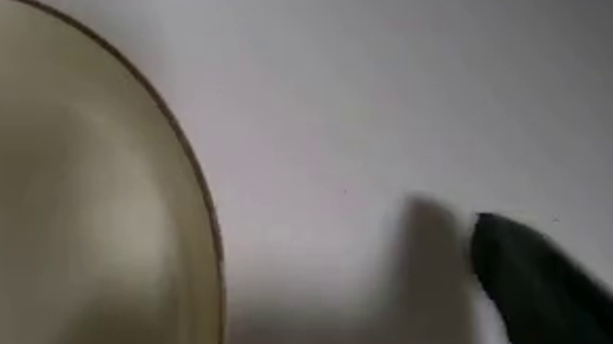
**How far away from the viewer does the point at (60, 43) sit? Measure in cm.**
17.0 centimeters

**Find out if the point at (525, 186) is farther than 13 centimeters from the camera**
yes

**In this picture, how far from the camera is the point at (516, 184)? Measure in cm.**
16.0 centimeters

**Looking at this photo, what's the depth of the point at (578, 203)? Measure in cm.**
15.9 centimeters

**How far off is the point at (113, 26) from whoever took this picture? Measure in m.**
0.180 meters

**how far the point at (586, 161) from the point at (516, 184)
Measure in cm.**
1.5 centimeters

